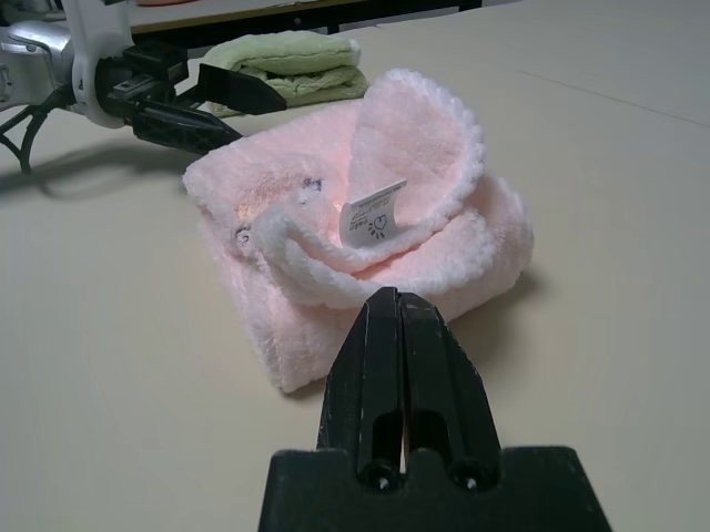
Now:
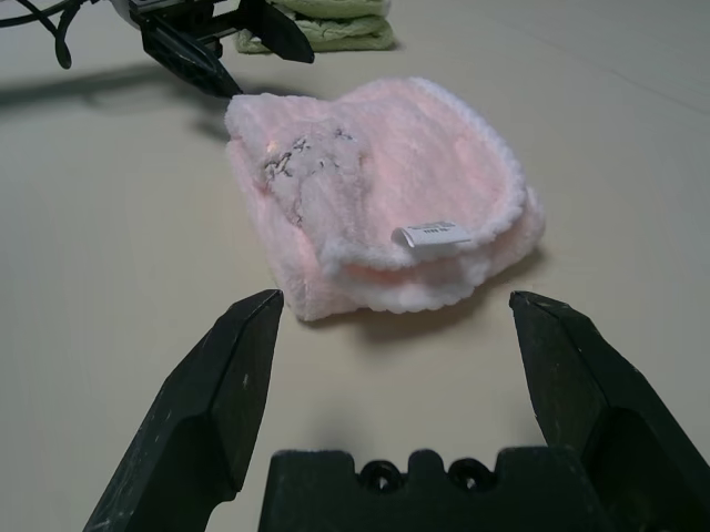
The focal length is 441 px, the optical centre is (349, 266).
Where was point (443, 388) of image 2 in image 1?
hidden
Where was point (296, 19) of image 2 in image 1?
[268, 78]
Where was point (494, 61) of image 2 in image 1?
[470, 95]
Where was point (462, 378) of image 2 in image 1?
hidden
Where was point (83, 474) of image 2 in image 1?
out of view
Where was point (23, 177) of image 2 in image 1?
out of view
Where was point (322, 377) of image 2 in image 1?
hidden
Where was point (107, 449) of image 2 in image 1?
out of view
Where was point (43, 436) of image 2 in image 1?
out of view
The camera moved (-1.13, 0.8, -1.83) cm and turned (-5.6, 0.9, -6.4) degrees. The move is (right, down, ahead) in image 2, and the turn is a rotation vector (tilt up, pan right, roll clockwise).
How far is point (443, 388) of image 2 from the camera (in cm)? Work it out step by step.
In image 1: hidden, so can't triangulate
Estimated depth ~ 17.9 cm
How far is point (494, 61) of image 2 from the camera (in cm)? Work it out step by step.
In image 1: (470, 95)
Lens distortion: small
With the camera's turn undone = (470, 95) rotated by (5.6, -0.9, 6.4) degrees = (489, 59)
Disparity in x = 489 - 494 = -5 px, too small to triangulate
Estimated depth ~ 46.2 cm
